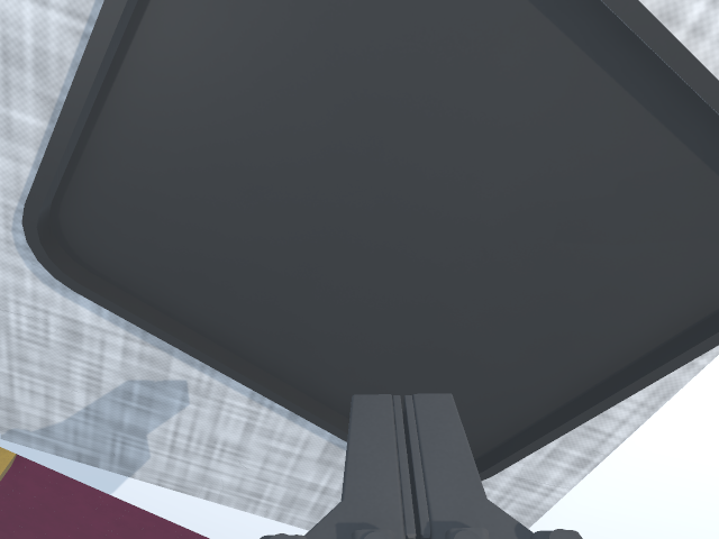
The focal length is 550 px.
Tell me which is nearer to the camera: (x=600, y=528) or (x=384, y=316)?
(x=384, y=316)

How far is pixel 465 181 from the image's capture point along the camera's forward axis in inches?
6.89

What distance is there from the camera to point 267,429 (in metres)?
0.27

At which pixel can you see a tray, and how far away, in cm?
(396, 201), 18.2 cm

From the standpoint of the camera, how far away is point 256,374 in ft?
0.77

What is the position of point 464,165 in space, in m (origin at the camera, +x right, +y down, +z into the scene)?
(0.033, -0.032, 0.172)

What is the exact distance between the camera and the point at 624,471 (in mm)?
255

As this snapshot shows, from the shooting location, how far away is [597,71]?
0.15m

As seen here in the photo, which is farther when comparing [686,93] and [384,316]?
[384,316]

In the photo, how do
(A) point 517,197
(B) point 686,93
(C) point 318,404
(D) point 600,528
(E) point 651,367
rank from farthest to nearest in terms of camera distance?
1. (D) point 600,528
2. (C) point 318,404
3. (E) point 651,367
4. (A) point 517,197
5. (B) point 686,93

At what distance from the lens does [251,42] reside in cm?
15.8

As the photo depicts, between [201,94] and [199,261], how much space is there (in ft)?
0.21

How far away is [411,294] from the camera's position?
20.4 centimetres

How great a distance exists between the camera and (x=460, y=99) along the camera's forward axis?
16.0 cm

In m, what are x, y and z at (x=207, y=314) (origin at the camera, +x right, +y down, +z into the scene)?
(-0.061, 0.018, 0.223)

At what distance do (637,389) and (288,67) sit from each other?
16.9cm

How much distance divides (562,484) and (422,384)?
9.6cm

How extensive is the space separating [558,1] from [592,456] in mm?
196
